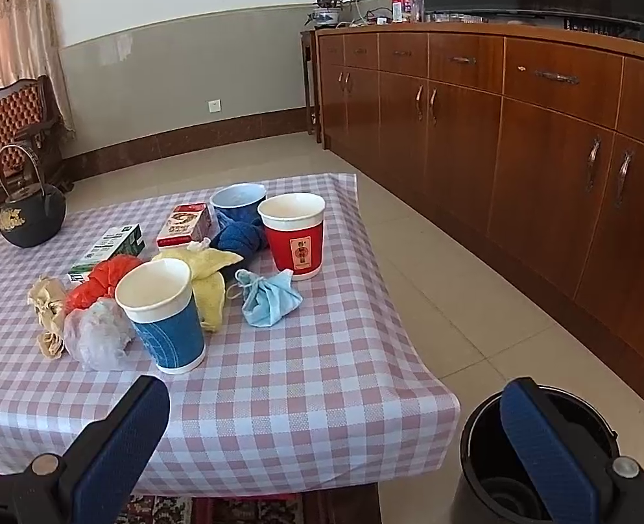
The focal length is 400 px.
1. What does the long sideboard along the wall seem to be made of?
It seems to be made of reddish-brown wood.
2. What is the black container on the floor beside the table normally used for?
It looks like a bin, which is normally used for holding rubbish.
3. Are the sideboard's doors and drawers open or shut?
The doors and drawers I can see are shut.
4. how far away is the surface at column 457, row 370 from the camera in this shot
897 millimetres
